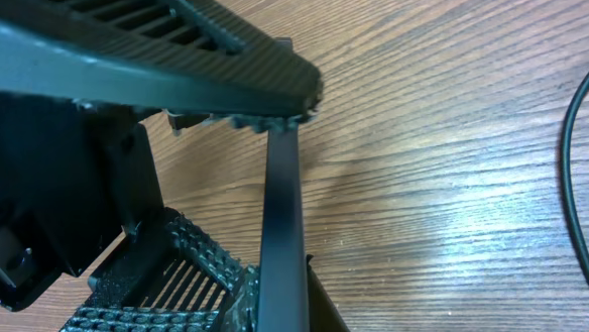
Operator: Please tell me the depth of the spot at (155, 122) as seen from the camera. Measure in cm. Roughly is fine.
Robot: 40 cm
Operator: Tell me the distance from the viewpoint to the spot at (14, 148). Measure in cm. Roughly is fine.
Robot: 9 cm
Operator: I need to know: is the spot at (104, 0) nearer the camera than the spot at (10, 217) is?
Robot: yes
Operator: Estimate depth: the spot at (228, 42). Measure in cm. Roughly is fine.
Robot: 6 cm
Operator: What's the camera depth reading for the spot at (293, 185), in cm? Roughly is fine.
Robot: 9 cm
Operator: How far is the spot at (97, 278) from where the picture was taken, in cm? Roughly is fine.
Robot: 13 cm
